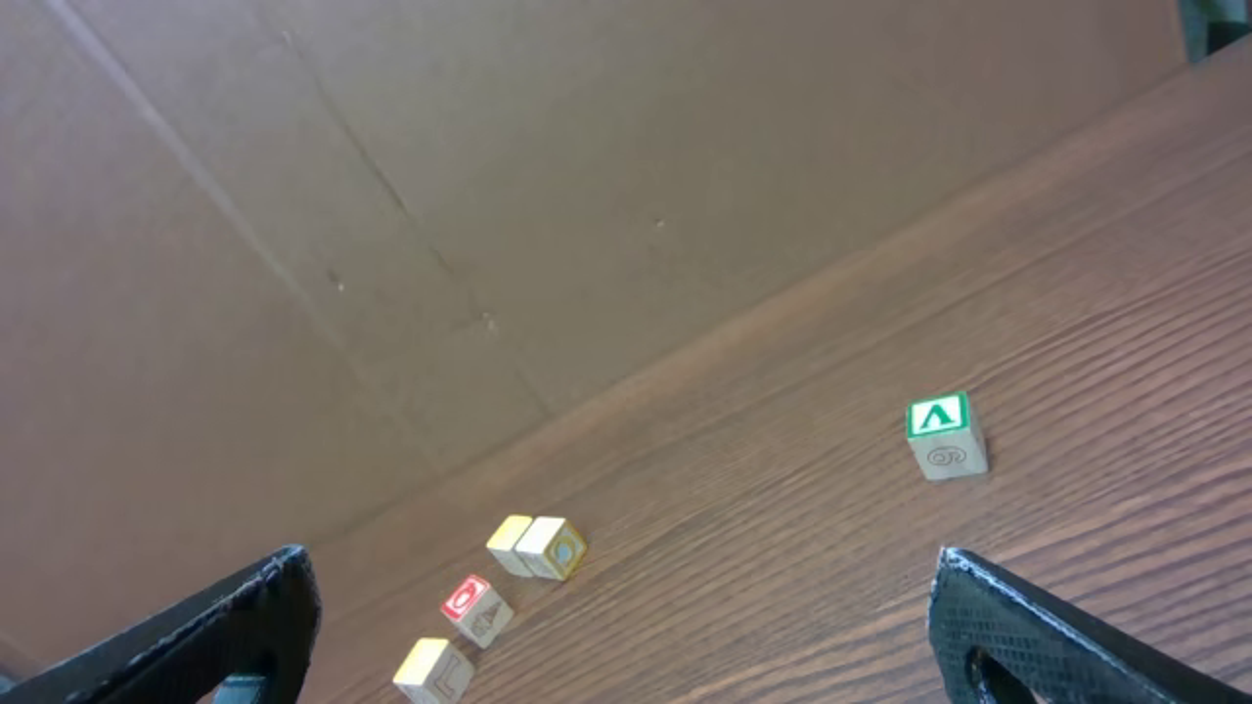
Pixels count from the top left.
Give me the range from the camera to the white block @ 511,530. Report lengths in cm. 45.9
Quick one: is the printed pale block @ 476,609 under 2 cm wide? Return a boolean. false
